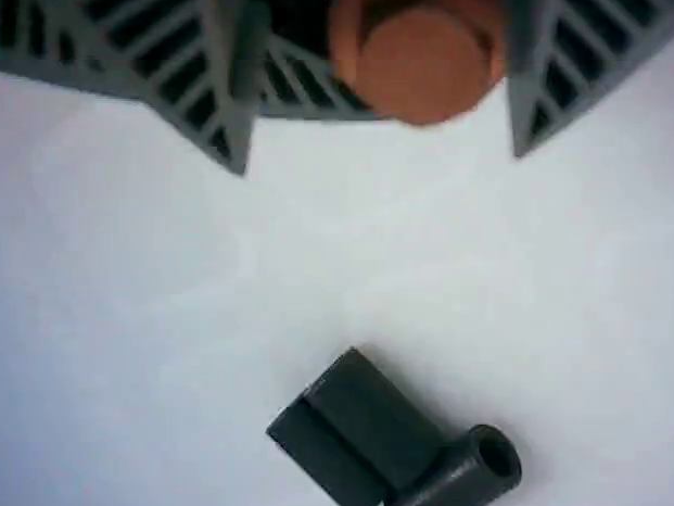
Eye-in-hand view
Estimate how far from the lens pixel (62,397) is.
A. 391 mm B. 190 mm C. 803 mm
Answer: B
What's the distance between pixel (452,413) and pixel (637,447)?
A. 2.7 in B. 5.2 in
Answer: A
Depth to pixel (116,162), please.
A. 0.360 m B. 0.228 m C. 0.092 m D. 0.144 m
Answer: B
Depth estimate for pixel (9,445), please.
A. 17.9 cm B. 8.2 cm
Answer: A
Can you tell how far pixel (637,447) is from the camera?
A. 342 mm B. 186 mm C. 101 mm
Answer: B
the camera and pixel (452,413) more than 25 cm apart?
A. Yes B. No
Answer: B
